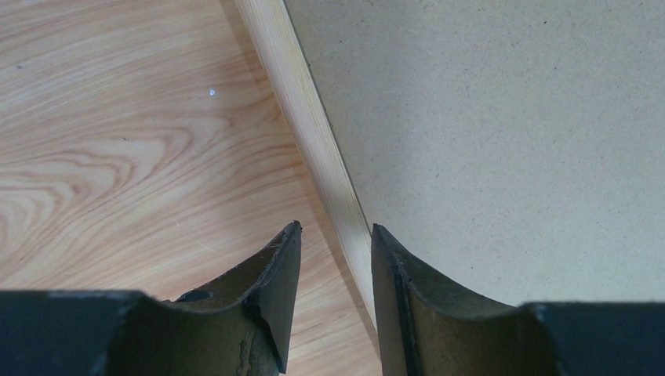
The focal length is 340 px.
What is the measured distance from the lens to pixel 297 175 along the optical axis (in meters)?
0.16

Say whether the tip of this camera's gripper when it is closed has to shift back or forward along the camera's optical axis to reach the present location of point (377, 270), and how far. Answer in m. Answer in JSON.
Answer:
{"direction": "back", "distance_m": 0.029}

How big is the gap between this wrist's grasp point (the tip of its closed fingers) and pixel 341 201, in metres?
0.01

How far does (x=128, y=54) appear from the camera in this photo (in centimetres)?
13.1

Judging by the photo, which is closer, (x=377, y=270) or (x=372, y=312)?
(x=377, y=270)

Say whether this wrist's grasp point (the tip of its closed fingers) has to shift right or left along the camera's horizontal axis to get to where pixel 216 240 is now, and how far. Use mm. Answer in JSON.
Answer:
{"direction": "left", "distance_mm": 60}

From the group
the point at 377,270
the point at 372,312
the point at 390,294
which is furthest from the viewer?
the point at 372,312

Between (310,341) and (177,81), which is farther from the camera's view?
(310,341)

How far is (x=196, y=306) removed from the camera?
63mm

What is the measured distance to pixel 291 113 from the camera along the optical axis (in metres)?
0.14

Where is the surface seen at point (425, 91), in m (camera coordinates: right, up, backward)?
(0.038, 0.044, -0.149)

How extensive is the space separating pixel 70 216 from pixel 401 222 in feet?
0.51

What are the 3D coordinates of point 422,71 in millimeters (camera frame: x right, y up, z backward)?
(36, 52, -146)

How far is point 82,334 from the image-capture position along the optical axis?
32 millimetres

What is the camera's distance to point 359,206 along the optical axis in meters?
0.16

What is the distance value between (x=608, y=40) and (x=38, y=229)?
0.27 meters

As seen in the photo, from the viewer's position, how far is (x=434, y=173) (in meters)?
0.17

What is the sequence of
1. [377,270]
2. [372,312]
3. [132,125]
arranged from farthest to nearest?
[372,312]
[132,125]
[377,270]

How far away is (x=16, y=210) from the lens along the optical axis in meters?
0.15

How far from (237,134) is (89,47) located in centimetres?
6.2

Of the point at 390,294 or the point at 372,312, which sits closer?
the point at 390,294

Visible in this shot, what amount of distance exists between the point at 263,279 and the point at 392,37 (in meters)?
0.11

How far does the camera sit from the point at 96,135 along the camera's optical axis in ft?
0.46

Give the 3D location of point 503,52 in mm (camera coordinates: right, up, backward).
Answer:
(73, 61, -148)

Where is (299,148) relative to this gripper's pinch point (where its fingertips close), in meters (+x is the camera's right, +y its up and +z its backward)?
(-0.016, 0.036, 0.000)

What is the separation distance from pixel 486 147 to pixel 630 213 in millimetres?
109

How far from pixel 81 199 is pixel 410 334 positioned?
0.507ft
